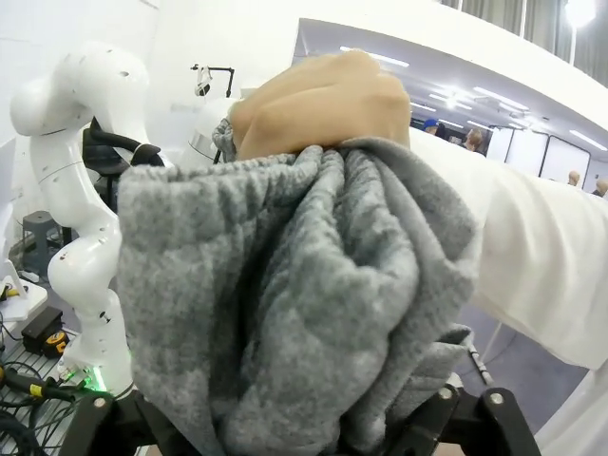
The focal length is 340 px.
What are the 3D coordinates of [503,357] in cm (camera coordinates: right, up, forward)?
(158.1, -94.8, 230.3)

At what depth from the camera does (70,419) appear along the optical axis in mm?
563

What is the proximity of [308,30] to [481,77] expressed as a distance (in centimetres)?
237.8

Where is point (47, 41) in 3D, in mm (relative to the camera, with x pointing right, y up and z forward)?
(-2050, 1572, 1840)

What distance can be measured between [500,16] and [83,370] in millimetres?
5010

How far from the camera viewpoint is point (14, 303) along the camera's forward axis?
28.50 inches

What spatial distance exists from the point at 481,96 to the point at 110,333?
5884 mm

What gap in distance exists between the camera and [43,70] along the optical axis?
1.95 m

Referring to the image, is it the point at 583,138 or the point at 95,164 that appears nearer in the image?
the point at 95,164

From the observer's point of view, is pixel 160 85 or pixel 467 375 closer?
pixel 467 375

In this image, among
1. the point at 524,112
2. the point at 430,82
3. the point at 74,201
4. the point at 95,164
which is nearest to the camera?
the point at 74,201

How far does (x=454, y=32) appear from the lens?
320.0 centimetres

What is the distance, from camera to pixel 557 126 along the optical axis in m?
4.38

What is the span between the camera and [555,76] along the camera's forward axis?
3164 millimetres

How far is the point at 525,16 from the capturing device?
3.12 meters

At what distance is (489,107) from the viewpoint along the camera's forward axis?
208.85 inches

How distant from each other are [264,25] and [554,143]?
439.7 cm
